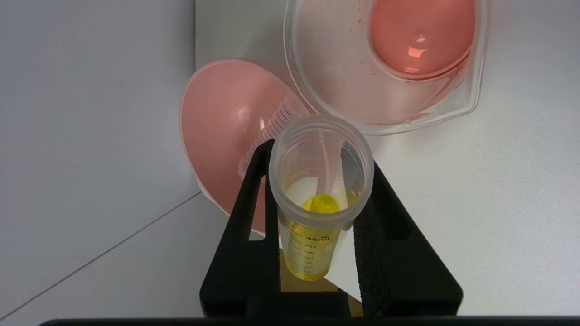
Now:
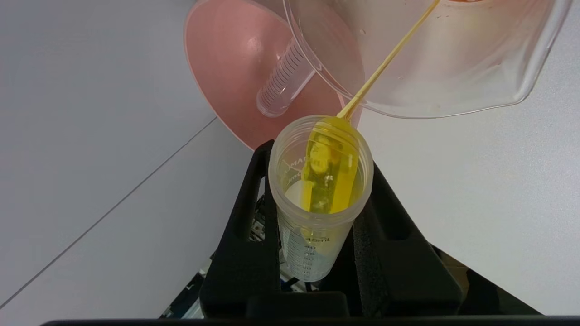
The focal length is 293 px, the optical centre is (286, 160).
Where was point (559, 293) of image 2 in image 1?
out of view
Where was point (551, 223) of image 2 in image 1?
[527, 295]
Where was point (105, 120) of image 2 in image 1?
[81, 177]
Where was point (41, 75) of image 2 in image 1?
[35, 119]
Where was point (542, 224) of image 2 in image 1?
[519, 296]
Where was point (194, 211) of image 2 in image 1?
[147, 306]
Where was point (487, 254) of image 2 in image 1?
out of view
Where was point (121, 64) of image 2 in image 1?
[113, 125]
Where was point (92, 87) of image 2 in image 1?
[79, 141]
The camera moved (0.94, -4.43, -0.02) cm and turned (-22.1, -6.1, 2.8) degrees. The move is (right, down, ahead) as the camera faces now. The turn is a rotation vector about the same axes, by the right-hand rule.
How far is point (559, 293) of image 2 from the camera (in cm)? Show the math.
Same point in image 1: out of view, so can't triangulate
Depth by eye ≈ 28.3 cm
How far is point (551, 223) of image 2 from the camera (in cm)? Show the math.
Same point in image 1: (527, 295)
Lens distortion: small
Corrected for the turn = (527, 295) rotated by (22.1, 6.1, -2.8) degrees = (562, 168)
Parallax in y = 168 - 223 = -55 px
Pixels from centre = 168 - 160 = 8 px
Depth = (focal length × move down - pixels from centre × move ahead) / parallax = (293 × (-4.43) - 8 × (-0.02)) / (-55) = (-1297.99 - (-0.16)) / (-55) = -1297.83 / (-55) = 23.6 cm
